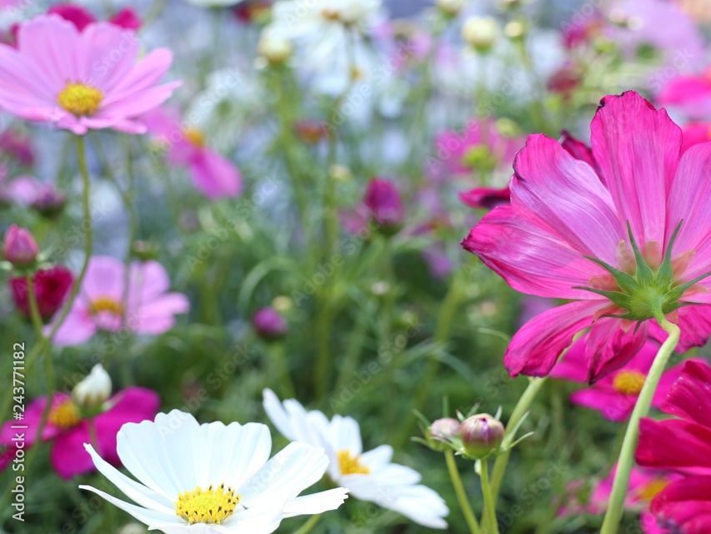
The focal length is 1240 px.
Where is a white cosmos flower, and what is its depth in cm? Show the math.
Location: (358, 462)
Edge pixels: (263, 395), (447, 526)
Size in pixels = √((447 − 263)² + (526 − 395)²) = 226 px
Physical size ≈ 6.3 cm
Depth = focal length × physical size ÷ size in pixels = 1240 × 6.3 ÷ 226 = 34.6 cm
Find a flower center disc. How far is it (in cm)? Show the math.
Location: (207, 505)
Edge pixels: (176, 509), (239, 500)
Size in pixels = √((239 − 176)² + (509 − 500)²) = 64 px
Physical size ≈ 1.5 cm
Depth = focal length × physical size ÷ size in pixels = 1240 × 1.5 ÷ 64 = 29.1 cm
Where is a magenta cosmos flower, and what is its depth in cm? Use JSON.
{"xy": [635, 239], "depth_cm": 28.8}
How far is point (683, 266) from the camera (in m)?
0.283
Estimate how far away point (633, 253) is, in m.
0.285
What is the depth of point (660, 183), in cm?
28.2
